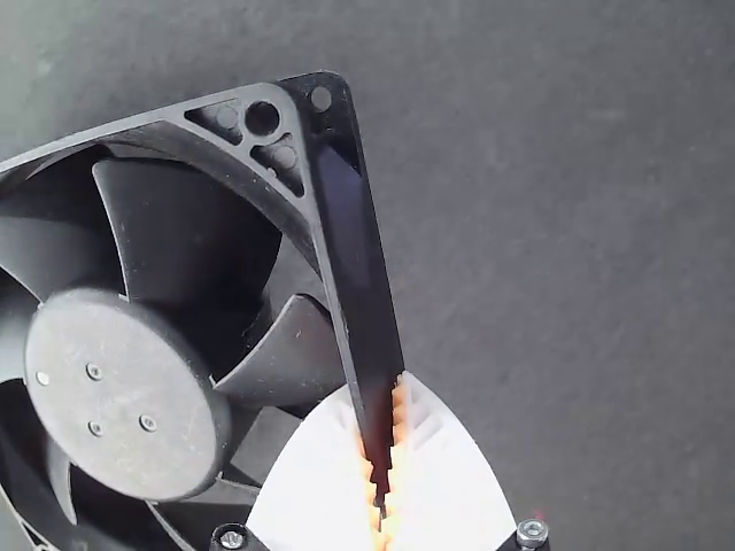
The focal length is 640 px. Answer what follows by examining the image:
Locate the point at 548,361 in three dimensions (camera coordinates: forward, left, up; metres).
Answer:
(0.263, -0.074, -0.031)

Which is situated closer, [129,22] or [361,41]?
[361,41]

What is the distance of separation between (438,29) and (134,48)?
179mm

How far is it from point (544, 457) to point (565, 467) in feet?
0.037

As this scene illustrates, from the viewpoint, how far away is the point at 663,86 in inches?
9.10

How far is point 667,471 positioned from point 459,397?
4.16 inches

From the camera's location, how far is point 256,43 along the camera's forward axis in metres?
0.292

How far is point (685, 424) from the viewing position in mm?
244

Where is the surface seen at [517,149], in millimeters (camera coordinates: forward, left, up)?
(257, -60, 59)

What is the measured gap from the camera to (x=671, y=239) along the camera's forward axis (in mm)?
238

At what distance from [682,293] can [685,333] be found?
0.057 ft

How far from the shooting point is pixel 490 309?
26.9 centimetres

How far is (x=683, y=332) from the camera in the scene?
241mm

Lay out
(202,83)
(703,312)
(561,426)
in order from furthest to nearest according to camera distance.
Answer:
(202,83) > (561,426) > (703,312)

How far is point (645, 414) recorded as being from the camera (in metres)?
0.250

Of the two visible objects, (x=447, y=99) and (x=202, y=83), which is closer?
(x=447, y=99)

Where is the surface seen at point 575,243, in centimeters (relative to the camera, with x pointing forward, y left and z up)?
(25.3, -8.3, 1.9)

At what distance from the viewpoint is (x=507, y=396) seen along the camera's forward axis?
271mm

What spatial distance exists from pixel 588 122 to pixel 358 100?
0.341 ft

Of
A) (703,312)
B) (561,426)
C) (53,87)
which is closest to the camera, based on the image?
(703,312)

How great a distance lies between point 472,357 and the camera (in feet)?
0.900

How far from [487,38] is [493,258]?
0.098 metres

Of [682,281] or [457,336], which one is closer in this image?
[682,281]
